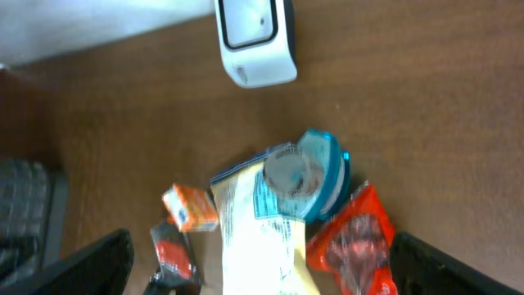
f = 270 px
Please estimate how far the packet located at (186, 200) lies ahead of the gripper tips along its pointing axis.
About 18.6 centimeters.

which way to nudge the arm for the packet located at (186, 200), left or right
Left.

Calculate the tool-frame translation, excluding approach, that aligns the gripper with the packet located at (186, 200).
Left by 8.8 centimeters / down by 11.7 centimeters.

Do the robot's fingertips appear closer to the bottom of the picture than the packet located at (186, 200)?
Yes.

